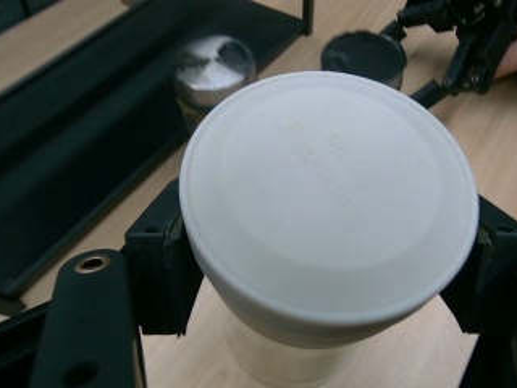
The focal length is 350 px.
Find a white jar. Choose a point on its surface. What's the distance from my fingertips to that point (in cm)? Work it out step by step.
Where the fingertips would meet: pixel (316, 214), depth ~ 11.2 cm
White jar: pixel (330, 201), depth ~ 7.5 cm
Ahead = object depth - fingertip depth = 7.5 - 11.2 = -3.7 cm
Right of the fingertips ~ -0.1 cm
Down from the fingertips ~ -0.5 cm
Distance = sqrt(ahead**2 + right**2 + down**2) = sqrt((-3.7)**2 + (-0.1)**2 + (-0.5)**2) = 3.7 cm
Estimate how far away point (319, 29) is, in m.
0.38
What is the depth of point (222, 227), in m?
0.07
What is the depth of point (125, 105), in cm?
29.7
